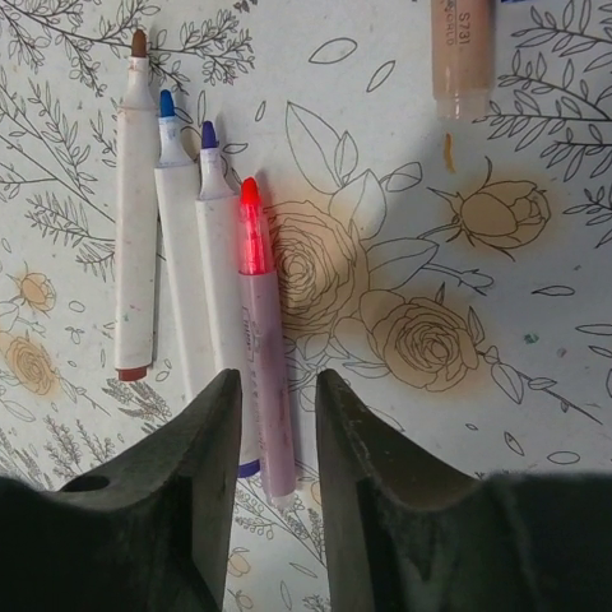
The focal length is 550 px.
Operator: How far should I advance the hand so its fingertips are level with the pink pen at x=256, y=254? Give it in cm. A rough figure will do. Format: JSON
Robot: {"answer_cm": 3}
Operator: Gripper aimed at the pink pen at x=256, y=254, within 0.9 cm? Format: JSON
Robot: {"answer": false}
